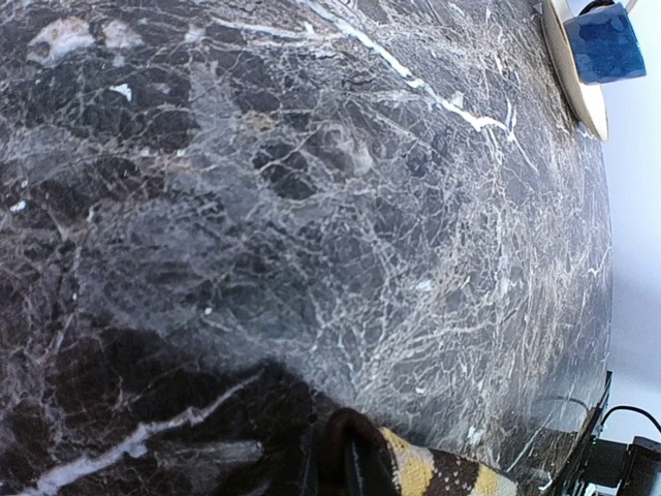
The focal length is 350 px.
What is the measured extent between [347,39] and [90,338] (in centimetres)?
11.9

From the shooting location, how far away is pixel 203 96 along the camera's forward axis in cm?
8.0

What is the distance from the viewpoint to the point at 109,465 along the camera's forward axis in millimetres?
63

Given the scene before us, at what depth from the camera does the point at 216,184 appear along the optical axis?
8.3 cm

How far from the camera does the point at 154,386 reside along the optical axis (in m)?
0.07

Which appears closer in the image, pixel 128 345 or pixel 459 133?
pixel 128 345

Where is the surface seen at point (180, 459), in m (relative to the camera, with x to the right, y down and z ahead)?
(-0.035, 0.053, 0.073)

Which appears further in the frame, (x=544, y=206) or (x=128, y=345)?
(x=544, y=206)

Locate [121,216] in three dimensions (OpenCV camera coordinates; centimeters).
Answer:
(-4.4, -0.7, 6.9)

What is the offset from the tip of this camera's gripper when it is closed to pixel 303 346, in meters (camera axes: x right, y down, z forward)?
(-0.008, -0.027, 0.003)

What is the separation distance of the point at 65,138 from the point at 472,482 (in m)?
0.15

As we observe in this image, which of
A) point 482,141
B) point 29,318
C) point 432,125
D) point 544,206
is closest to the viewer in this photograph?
point 29,318

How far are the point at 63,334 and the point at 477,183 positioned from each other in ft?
0.54

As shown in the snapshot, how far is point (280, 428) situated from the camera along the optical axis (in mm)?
90

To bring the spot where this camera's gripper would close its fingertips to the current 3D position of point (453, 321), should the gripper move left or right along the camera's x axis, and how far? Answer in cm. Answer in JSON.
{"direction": "right", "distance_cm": 5.2}

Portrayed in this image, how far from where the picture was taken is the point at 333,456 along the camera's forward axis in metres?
0.07

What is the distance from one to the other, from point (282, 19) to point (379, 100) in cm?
4.4

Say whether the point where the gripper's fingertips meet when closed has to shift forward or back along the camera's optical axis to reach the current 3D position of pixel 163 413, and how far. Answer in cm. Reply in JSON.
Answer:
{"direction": "back", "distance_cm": 2.0}

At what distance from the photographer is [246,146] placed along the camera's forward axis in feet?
0.29

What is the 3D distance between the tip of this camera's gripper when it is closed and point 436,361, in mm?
58

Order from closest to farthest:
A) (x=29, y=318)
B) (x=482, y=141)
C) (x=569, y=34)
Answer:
(x=29, y=318)
(x=482, y=141)
(x=569, y=34)

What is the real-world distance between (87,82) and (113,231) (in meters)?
0.04

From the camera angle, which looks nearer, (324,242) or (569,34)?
(324,242)

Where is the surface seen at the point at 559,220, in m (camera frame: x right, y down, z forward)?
(0.183, -0.022, 0.231)

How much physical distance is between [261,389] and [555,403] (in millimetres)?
278

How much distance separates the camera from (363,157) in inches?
4.36

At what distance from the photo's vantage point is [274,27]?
0.09 meters
